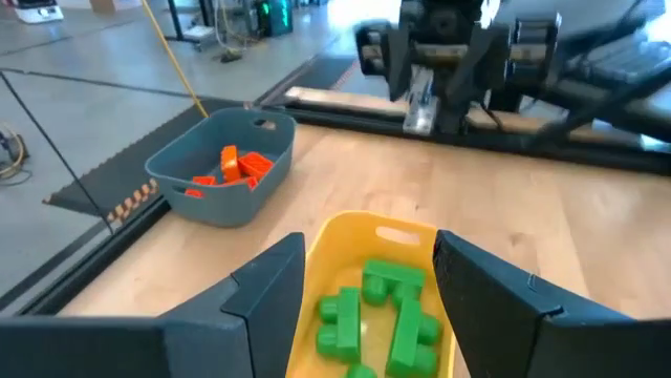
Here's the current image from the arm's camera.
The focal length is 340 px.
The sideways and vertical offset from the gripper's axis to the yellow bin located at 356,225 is 0.9 centimeters right and 10.1 centimeters down.
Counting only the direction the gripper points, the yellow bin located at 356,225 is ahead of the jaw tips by 23.2 centimeters.
